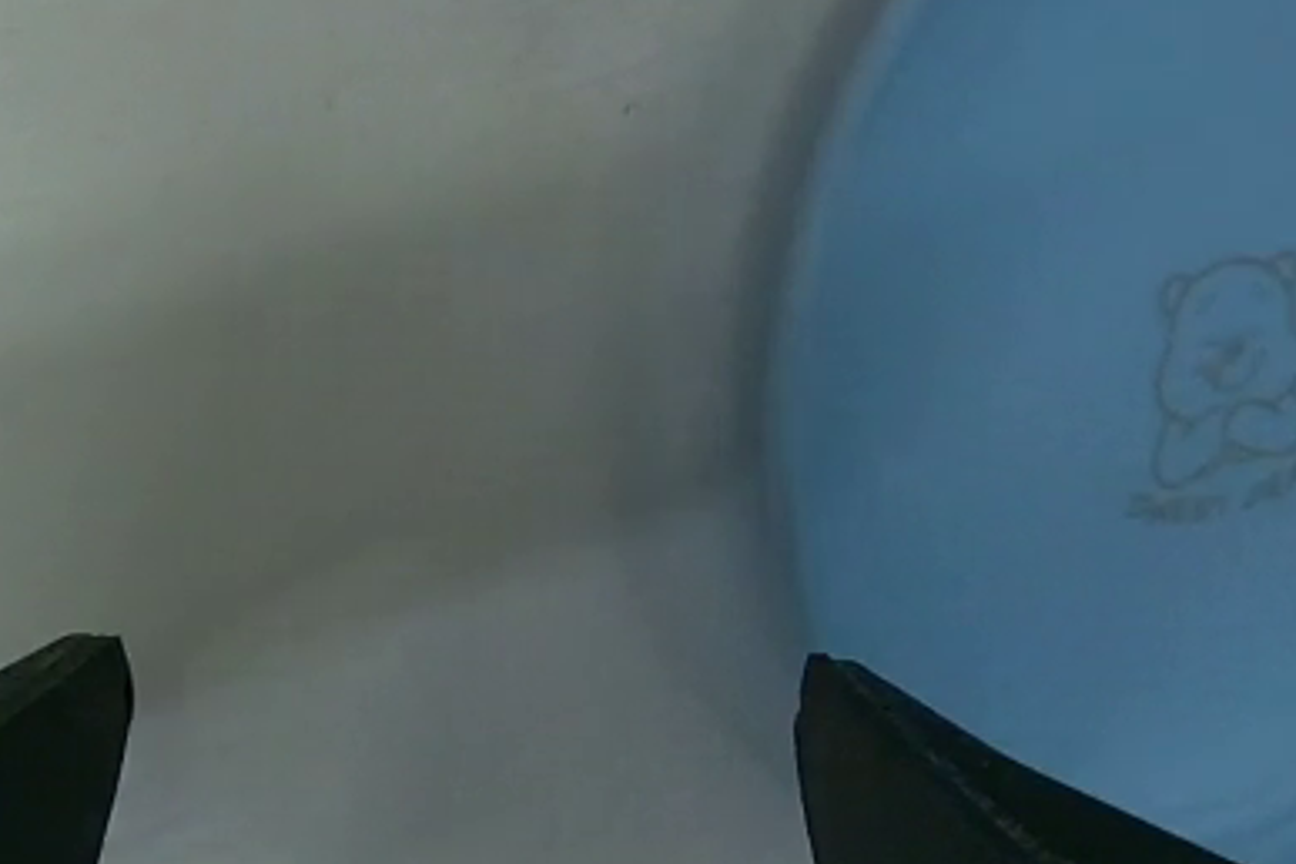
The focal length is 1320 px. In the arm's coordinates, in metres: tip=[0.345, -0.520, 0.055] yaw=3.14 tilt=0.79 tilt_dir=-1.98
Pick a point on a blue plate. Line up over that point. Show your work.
Blue plate: pixel (1180, 353)
Going straight down, the gripper lands at: (378, 618)
Error right in the image ≈ 0.133 m
Error up in the image ≈ 0.035 m
Image right, in the arm's axes = (cos(yaw), sin(yaw)) = (cos(3.14), sin(3.14)) = (-1.000, 0.002)
Image up, in the arm's axes = (-sin(yaw), cos(yaw)) = (-0.002, -1.000)
Move = error right * image right + error up * image up = 0.133 * (-1.000, 0.002) + 0.035 * (-0.002, -1.000) = (-0.133, -0.035) m
New position = tip + move = (0.345, -0.520) + (-0.133, -0.035) = (0.212, -0.555) m
Length of the move = sqrt((-0.133)^2 + (-0.035)^2) = 0.138 m
Lined up before the move (within 0.02 m)? 0.138 >= 0.02, so no
